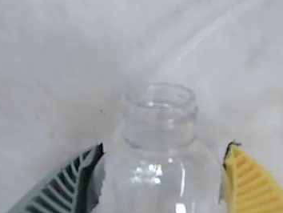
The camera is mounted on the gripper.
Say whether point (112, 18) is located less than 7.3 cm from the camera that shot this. no
